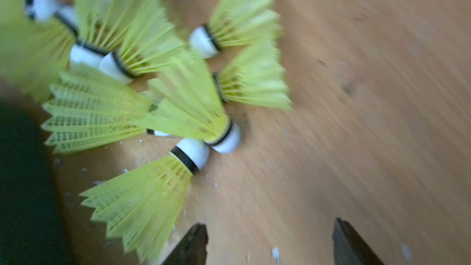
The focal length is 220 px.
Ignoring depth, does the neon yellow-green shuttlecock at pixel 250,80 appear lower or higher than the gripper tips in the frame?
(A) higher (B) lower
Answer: (A) higher
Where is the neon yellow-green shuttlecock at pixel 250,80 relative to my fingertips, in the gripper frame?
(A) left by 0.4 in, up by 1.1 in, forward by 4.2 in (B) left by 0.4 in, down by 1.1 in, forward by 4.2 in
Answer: (A) left by 0.4 in, up by 1.1 in, forward by 4.2 in
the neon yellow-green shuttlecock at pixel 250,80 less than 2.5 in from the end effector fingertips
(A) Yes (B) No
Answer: (B) No
